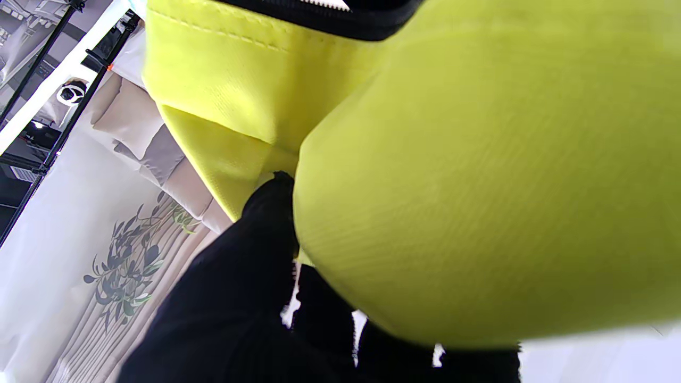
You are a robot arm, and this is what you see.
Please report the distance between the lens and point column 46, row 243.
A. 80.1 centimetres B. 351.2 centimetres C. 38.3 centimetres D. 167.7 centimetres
A
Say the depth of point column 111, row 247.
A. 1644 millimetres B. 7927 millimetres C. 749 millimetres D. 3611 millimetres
C
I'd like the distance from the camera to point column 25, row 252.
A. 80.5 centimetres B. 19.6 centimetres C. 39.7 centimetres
A
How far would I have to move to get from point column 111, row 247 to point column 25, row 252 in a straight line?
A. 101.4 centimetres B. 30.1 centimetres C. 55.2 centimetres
B
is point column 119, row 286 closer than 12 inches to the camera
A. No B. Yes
A
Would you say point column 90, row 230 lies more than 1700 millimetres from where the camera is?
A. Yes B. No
B
